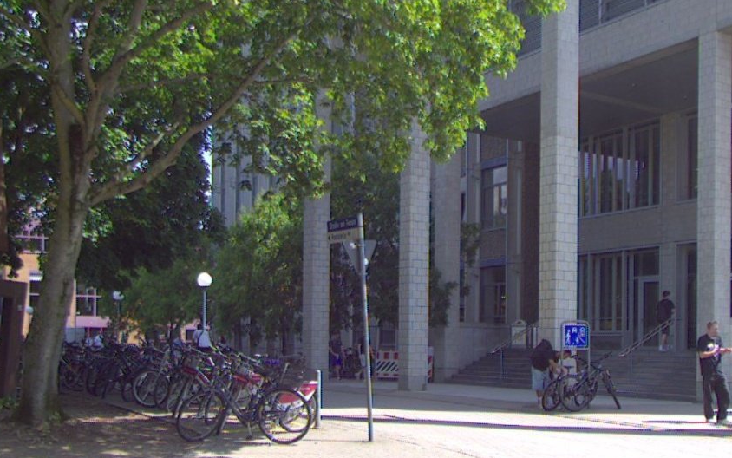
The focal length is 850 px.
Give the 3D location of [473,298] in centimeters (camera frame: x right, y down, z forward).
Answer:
(485, 303, 3842)

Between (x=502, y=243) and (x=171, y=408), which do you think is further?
(x=502, y=243)

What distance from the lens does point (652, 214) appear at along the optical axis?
29677 mm

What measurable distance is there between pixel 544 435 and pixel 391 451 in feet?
10.6

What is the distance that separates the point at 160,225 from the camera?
19.3 meters

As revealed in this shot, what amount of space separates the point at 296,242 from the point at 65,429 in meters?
22.4

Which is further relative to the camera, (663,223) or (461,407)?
(663,223)

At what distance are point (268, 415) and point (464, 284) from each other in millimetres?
28075

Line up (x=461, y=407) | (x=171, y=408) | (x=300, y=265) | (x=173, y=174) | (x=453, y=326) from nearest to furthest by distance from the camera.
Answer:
(x=171, y=408), (x=461, y=407), (x=173, y=174), (x=300, y=265), (x=453, y=326)

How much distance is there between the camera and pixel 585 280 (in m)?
32.1

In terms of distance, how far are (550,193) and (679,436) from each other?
7.12 m

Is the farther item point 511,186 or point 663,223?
point 511,186

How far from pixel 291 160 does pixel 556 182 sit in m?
7.53

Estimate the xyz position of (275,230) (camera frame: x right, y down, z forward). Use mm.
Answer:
(-3600, 83, 33812)

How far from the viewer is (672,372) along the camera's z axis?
23.2 meters

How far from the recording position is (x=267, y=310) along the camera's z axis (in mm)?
34462

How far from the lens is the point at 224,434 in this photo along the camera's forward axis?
1083 cm

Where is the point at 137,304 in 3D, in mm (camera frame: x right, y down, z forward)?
(-13570, 4287, 50129)

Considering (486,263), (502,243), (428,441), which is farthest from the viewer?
(486,263)

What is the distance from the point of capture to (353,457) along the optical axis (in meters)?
9.46

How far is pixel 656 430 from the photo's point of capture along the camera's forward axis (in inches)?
534

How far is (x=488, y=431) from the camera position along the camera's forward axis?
40.3 ft

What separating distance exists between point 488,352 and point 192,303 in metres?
20.6
